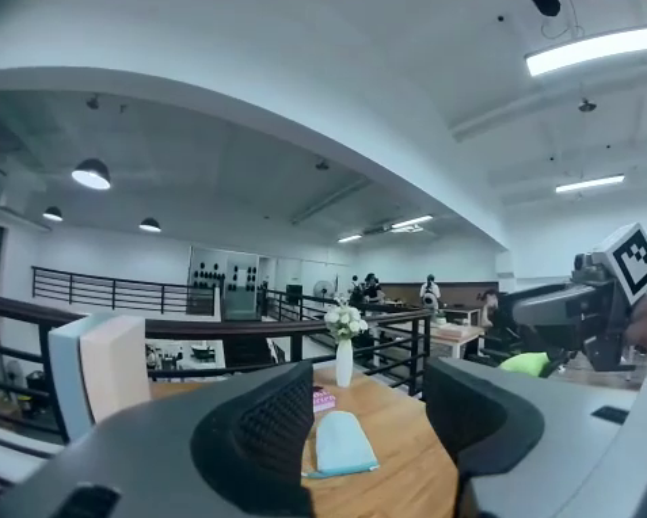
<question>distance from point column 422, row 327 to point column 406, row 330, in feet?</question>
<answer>0.6ft</answer>
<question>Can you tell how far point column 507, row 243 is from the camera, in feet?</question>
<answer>10.9ft</answer>
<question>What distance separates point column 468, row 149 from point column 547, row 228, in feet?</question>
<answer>8.5ft</answer>
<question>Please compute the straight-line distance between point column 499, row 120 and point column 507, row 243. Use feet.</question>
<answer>9.3ft</answer>
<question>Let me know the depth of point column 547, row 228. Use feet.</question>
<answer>8.9ft</answer>
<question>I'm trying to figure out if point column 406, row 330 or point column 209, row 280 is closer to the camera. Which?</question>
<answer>point column 406, row 330</answer>
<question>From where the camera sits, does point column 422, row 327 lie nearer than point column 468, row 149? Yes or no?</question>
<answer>yes</answer>
